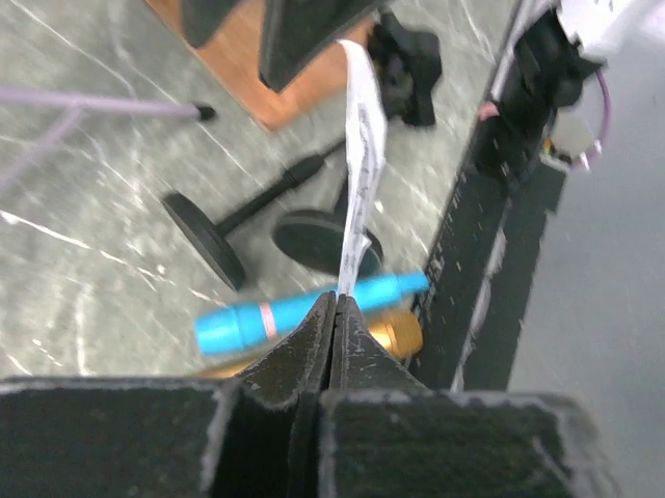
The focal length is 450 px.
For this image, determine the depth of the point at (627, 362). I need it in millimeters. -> It's 478 mm away.
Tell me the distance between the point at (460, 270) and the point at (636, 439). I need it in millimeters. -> Approximately 256 mm.
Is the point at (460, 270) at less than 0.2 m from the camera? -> Nope.
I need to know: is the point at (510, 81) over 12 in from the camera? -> Yep.
